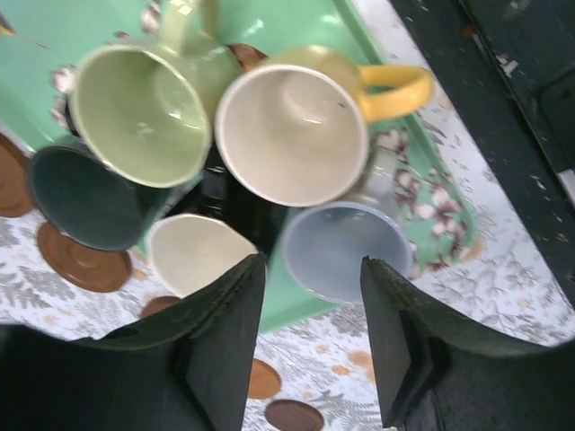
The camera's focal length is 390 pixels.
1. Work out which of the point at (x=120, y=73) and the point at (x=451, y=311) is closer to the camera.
point at (x=451, y=311)
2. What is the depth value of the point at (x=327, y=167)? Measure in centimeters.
24.2
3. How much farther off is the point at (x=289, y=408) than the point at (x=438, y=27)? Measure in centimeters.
28.8
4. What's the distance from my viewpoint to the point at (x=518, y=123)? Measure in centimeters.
28.9
